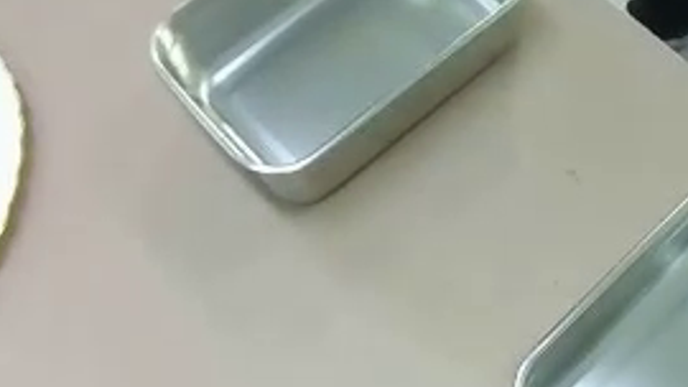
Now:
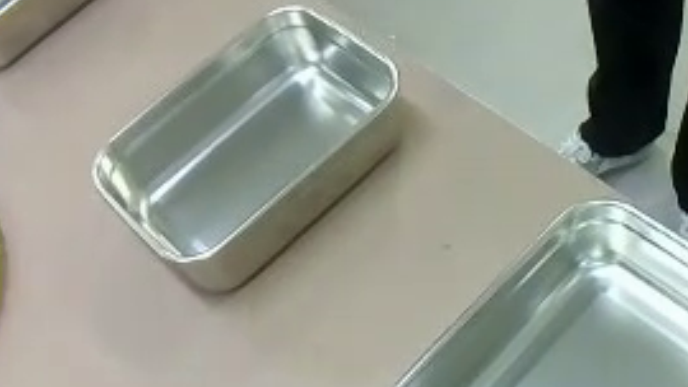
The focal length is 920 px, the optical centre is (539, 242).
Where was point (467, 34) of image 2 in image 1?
out of view
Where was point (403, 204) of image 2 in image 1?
[520, 115]
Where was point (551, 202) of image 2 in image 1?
out of view
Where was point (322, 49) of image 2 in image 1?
out of view
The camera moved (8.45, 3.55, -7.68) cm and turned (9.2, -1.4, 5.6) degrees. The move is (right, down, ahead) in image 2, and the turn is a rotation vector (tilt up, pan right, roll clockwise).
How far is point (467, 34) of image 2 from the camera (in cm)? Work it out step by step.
Same point in image 1: out of view, so can't triangulate
Depth by eye ≈ 191.1 cm
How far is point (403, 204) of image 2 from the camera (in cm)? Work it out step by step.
Same point in image 1: (520, 115)
Lens distortion: small
Without the rotation = (520, 115) rotated by (-9.2, 1.4, -5.6) degrees = (538, 265)
Parallax in x = 538 − 403 = 135 px
Pixels from centre = 538 − 539 = -1 px
Depth = (focal length × move right − pixels from centre × move ahead) / parallax = (920 × 8.45 − (-1) × (-7.68)) / 135 = (7774 − 7.68) / 135 = 7766.32 / 135 = 57.5 cm
